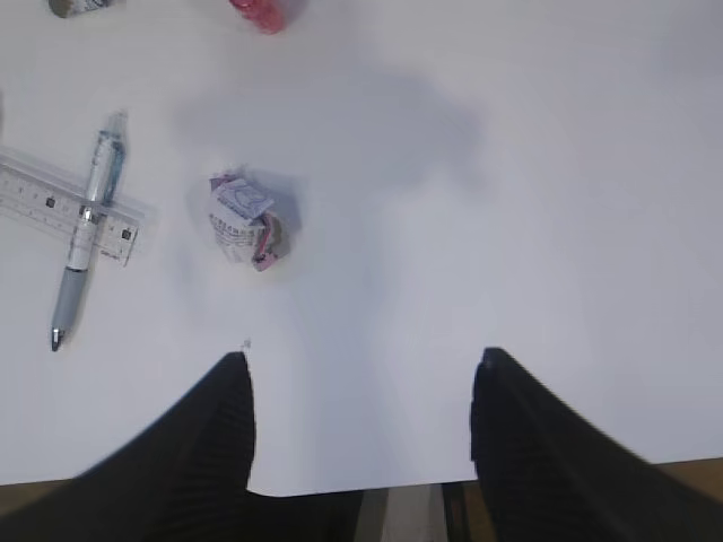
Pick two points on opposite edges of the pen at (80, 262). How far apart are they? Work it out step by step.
True size ≈ 14.8 cm
Endpoints: (58, 348), (120, 113)
Apparent size = √((120 − 58)² + (348 − 113)²) = 243 px
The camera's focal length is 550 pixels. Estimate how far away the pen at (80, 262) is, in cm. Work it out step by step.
Distance from the camera = focal length × true size / apparent size = 550 × 14.8 / 243 = 33.5 cm
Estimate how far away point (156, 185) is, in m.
0.330
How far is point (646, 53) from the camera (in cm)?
28.5
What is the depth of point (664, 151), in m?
0.288
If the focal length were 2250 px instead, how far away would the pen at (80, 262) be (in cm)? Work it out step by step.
Distance from the camera = focal length × true size / apparent size = 2250 × 14.8 / 243 = 137.0 cm
